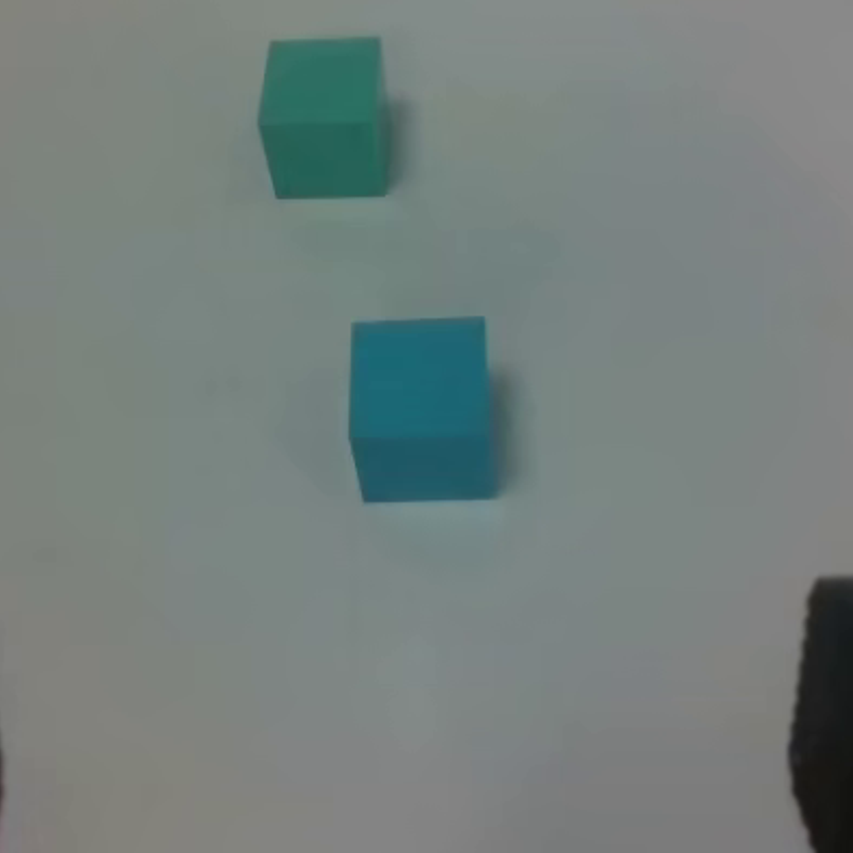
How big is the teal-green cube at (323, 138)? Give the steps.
Actual size ≈ 5.2 cm
Endpoints: (320, 39), (325, 195)
Size in the image = √((325 - 320)² + (195 - 39)²) = 156 px
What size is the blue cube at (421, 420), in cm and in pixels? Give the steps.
Actual size ≈ 5.1 cm
Endpoints: (417, 322), (425, 499)
Size in the image = √((425 - 417)² + (499 - 322)²) = 177 px
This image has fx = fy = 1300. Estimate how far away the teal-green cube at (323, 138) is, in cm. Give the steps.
Distance from the camera = focal length · actual size / size in the image = 1300 · 5.2 / 156 = 43.3 cm
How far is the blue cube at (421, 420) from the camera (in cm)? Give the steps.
Distance from the camera = focal length · actual size / size in the image = 1300 · 5.1 / 177 = 37.5 cm
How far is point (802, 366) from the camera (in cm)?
39.6
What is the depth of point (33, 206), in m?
0.46
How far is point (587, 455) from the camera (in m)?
0.38
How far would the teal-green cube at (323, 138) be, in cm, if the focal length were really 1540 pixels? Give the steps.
Distance from the camera = focal length · actual size / size in the image = 1540 · 5.2 / 156 = 51.3 cm
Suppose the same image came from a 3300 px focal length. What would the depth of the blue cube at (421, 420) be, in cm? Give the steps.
Distance from the camera = focal length · actual size / size in the image = 3300 · 5.1 / 177 = 95.1 cm
